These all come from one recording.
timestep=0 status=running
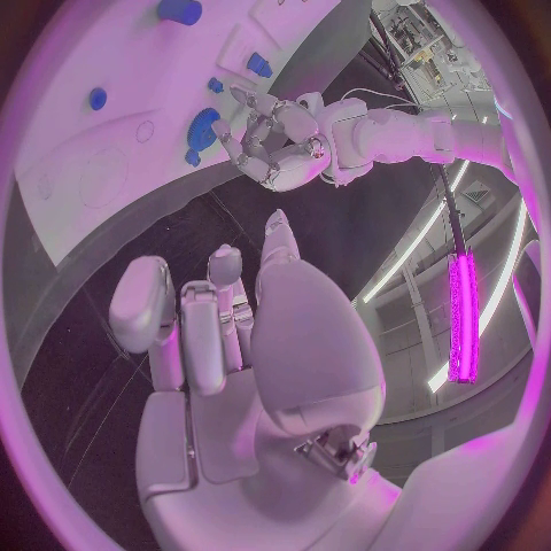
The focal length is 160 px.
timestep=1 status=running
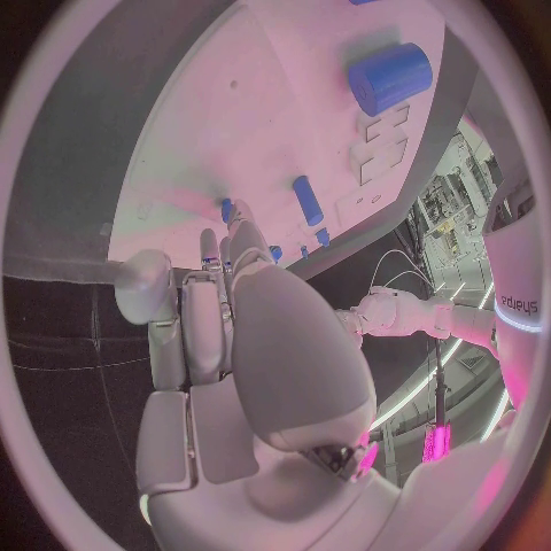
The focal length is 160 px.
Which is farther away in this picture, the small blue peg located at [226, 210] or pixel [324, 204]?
pixel [324, 204]
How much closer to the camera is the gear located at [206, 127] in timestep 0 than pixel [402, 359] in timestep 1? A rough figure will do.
23 inches
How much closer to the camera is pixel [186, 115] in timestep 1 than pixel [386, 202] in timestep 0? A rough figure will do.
27 inches
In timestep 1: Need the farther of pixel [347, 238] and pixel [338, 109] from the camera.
pixel [347, 238]
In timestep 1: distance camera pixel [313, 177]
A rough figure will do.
approx. 6 inches
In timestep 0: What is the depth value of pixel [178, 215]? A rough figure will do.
approx. 28 inches
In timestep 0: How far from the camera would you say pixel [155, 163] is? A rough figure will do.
approx. 6 inches
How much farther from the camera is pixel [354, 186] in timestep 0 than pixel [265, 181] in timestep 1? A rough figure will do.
24 inches
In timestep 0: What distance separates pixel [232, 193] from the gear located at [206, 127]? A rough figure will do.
approx. 29 inches
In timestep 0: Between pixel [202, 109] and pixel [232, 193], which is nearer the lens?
pixel [202, 109]
